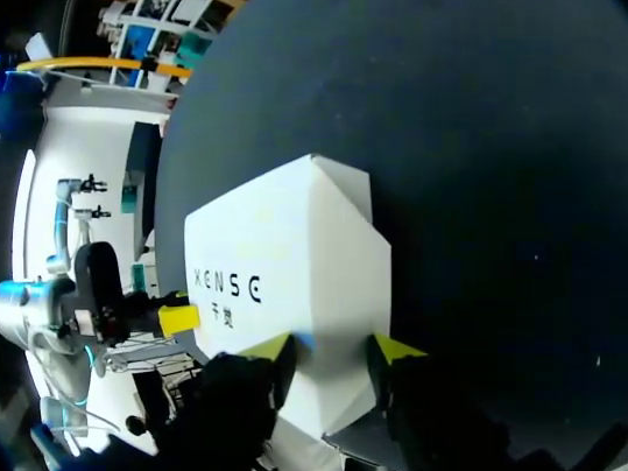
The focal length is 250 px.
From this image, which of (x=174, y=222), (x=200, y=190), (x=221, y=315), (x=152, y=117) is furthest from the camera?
(x=152, y=117)

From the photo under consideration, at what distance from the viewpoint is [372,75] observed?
12.5 cm

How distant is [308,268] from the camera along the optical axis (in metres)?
0.10

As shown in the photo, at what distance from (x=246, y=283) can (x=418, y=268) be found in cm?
9.3

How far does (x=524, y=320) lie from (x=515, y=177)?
0.06 metres

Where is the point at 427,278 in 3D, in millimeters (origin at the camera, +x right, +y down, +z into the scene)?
(53, 20, 106)

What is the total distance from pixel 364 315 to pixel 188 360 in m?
2.47

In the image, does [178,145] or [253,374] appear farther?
[178,145]

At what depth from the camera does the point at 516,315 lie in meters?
0.07

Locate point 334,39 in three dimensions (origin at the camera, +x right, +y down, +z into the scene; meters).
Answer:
(0.014, -0.156, 0.147)

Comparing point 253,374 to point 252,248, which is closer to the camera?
point 253,374

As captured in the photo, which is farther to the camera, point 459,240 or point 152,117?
point 152,117

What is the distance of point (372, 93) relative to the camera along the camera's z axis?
12.7 centimetres

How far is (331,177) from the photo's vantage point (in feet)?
0.36

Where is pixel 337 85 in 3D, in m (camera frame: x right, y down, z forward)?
(0.015, -0.104, 0.146)

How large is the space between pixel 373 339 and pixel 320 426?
5.6 centimetres

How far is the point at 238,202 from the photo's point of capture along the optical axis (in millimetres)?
149

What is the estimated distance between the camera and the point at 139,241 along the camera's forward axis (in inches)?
49.47

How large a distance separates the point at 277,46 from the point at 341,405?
311mm

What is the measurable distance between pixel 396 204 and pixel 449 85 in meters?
0.07

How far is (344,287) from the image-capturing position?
100 mm

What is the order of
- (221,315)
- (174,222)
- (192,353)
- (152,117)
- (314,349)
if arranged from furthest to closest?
(152,117) > (174,222) > (192,353) > (221,315) > (314,349)

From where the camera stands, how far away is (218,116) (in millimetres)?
297
